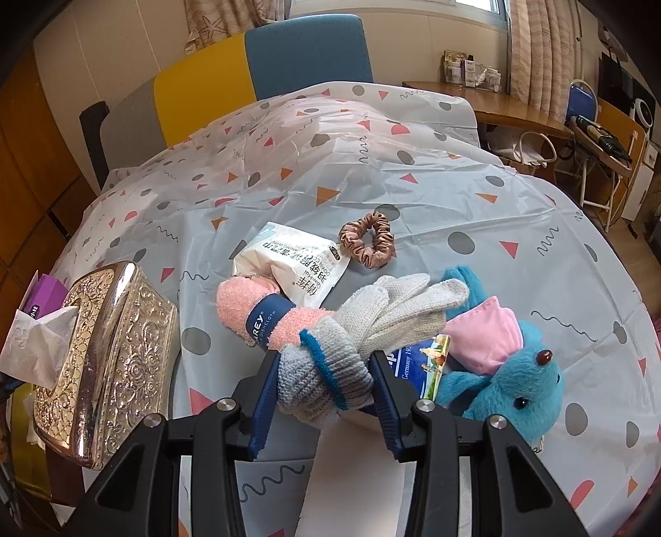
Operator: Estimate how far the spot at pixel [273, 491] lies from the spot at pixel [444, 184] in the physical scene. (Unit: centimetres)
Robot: 39 cm
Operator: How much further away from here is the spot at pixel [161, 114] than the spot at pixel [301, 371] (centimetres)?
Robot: 50 cm
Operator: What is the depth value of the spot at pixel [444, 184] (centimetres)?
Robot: 30 cm
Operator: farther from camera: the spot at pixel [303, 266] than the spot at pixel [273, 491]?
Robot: yes
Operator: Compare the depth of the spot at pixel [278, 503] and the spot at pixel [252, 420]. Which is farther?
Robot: the spot at pixel [278, 503]
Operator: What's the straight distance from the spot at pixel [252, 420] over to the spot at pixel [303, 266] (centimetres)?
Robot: 16 cm
